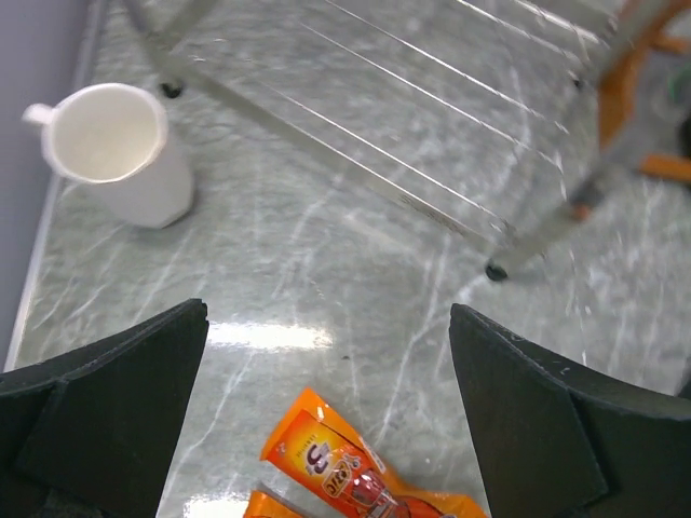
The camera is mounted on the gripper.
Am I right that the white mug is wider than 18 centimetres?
no
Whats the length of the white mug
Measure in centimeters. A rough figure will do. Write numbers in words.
twelve centimetres
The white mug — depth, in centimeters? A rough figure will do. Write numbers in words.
thirty-four centimetres
